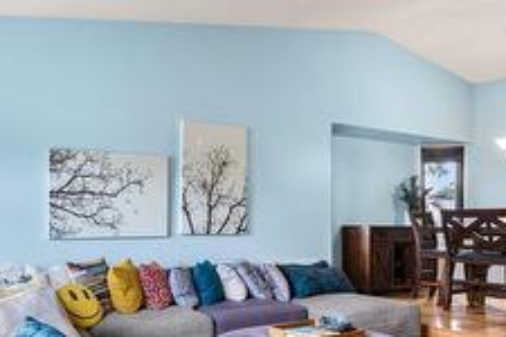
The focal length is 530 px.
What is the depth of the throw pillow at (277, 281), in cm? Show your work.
Opposite edges: (268, 262), (285, 301)
Physical size ≈ 38.2 cm
Size in pixels = sqrt((285 - 268)^2 + (301 - 262)^2) = 43 px
Distance = focal length * physical size / size in pixels = 530 * 38.2 / 43 = 470.8 cm
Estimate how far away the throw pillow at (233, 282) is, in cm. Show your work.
Opposite edges: (226, 263), (238, 302)
Physical size ≈ 34.4 cm
Size in pixels = sqrt((238 - 226)^2 + (302 - 263)^2) = 41 px
Distance = focal length * physical size / size in pixels = 530 * 34.4 / 41 = 444.7 cm
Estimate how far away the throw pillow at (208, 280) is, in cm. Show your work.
Opposite edges: (201, 261), (214, 304)
Physical size ≈ 37.1 cm
Size in pixels = sqrt((214 - 201)^2 + (304 - 261)^2) = 45 px
Distance = focal length * physical size / size in pixels = 530 * 37.1 / 45 = 437.0 cm
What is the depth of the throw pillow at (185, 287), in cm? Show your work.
Opposite edges: (176, 266), (188, 308)
Physical size ≈ 34.8 cm
Size in pixels = sqrt((188 - 176)^2 + (308 - 266)^2) = 44 px
Distance = focal length * physical size / size in pixels = 530 * 34.8 / 44 = 419.2 cm
